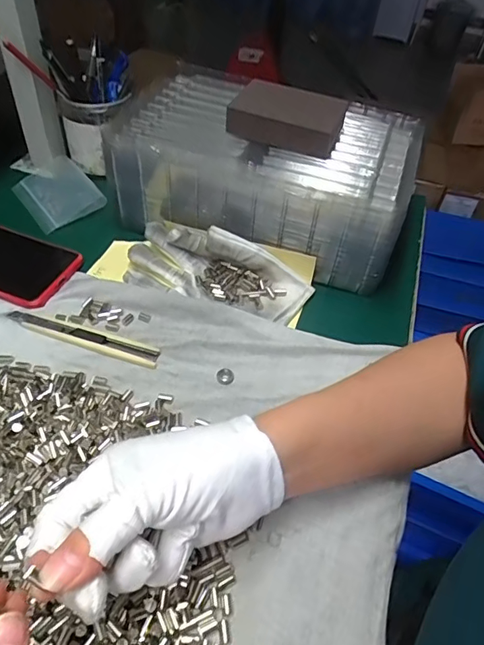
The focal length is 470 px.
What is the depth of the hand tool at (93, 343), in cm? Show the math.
Opposite edges: (7, 313), (157, 360)
Physical size parallel to the image plane: about 13.2 cm
Size in pixels = sqrt((157 - 7)^2 + (360 - 313)^2) = 157 px
Depth = focal length * physical size / size in pixels = 470 * 13.2 / 157 = 39.5 cm
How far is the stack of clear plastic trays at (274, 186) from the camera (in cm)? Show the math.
Opposite edges: (104, 132), (407, 213)
Physical size parallel to the image plane: about 32.5 cm
Size in pixels = sqrt((407 - 104)^2 + (213 - 132)^2) = 314 px
Depth = focal length * physical size / size in pixels = 470 * 32.5 / 314 = 48.6 cm
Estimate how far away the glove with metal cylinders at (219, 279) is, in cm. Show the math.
Opposite edges: (133, 245), (313, 294)
Physical size parallel to the image plane: about 17.4 cm
Size in pixels = sqrt((313 - 133)^2 + (294 - 245)^2) = 187 px
Depth = focal length * physical size / size in pixels = 470 * 17.4 / 187 = 43.7 cm
